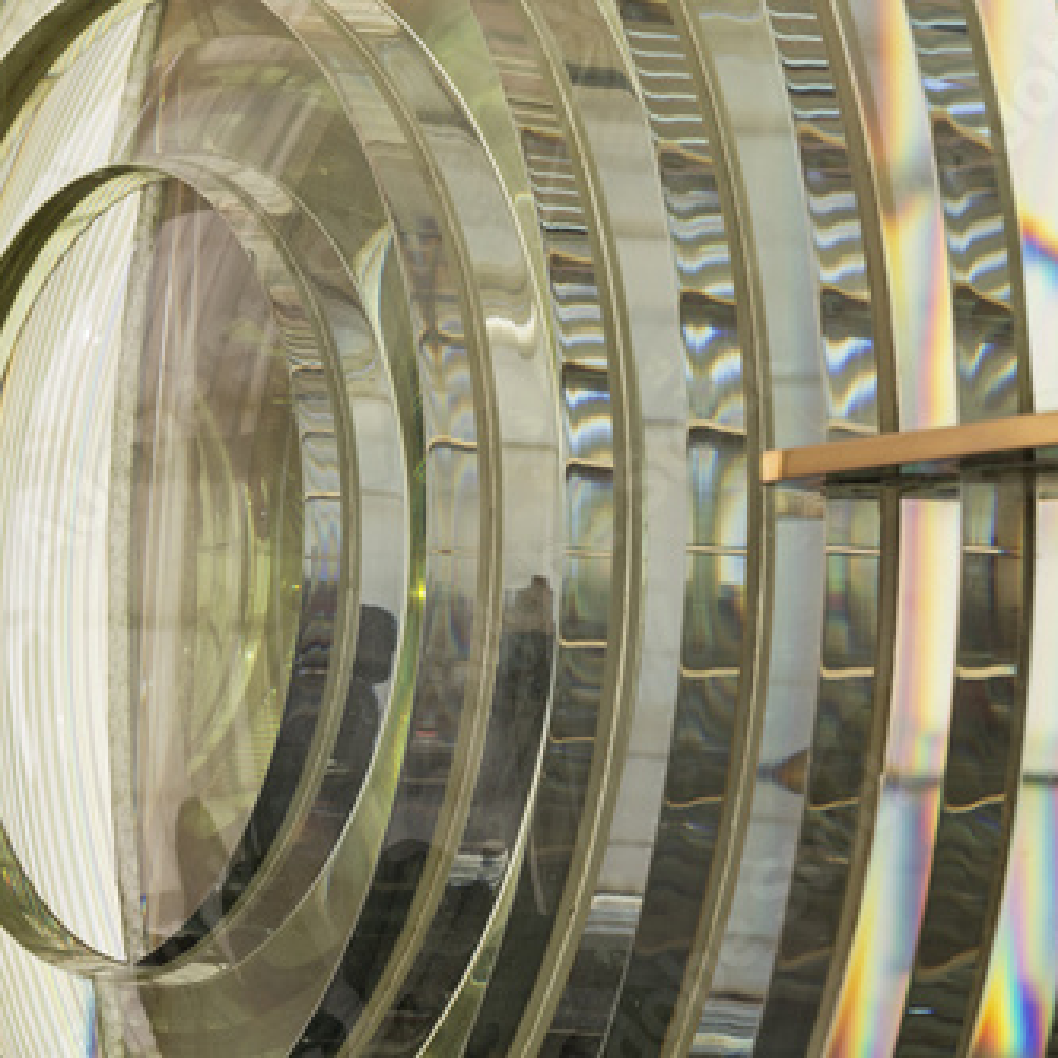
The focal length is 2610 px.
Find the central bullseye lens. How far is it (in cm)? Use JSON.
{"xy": [135, 567], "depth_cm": 98.1}
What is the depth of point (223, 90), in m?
0.92
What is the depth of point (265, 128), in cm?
89.2
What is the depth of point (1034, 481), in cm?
62.1
